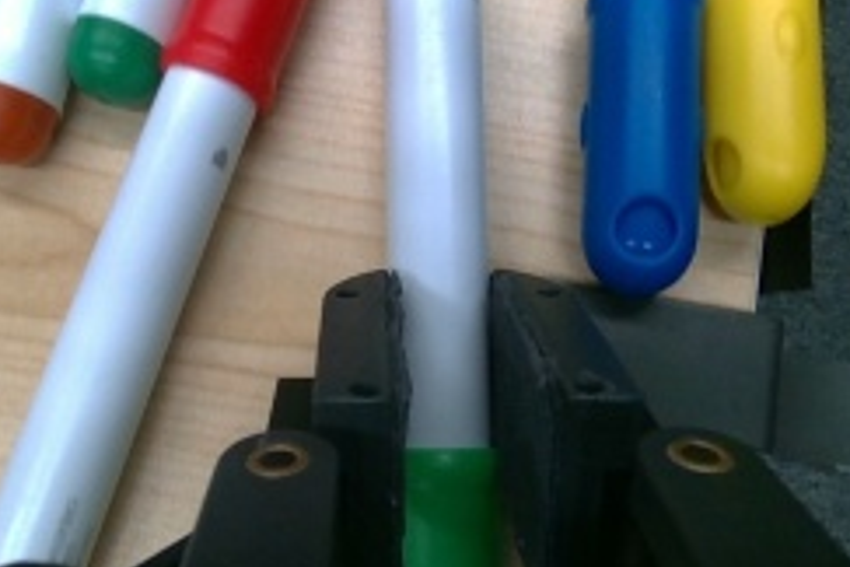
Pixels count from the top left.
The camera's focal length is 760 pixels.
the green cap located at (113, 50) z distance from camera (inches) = 4
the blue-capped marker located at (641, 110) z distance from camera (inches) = 4
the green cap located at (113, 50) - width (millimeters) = 13
